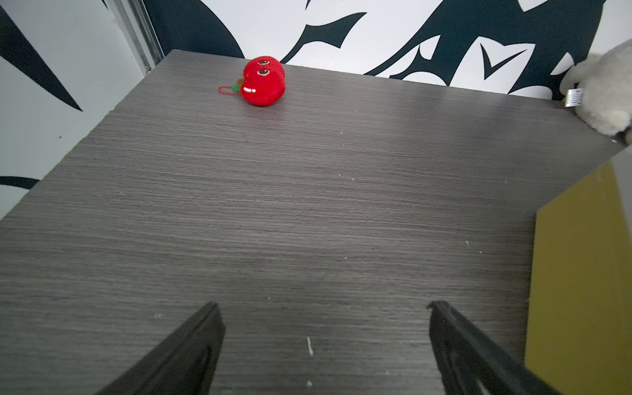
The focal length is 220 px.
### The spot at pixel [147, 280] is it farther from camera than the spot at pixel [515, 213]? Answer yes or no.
No

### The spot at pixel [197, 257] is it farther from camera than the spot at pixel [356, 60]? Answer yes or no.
No

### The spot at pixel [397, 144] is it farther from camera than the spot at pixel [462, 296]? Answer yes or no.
Yes

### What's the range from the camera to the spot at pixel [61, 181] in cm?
20.0

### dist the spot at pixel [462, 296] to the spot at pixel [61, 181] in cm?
36.0

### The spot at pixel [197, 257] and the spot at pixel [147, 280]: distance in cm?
3.4

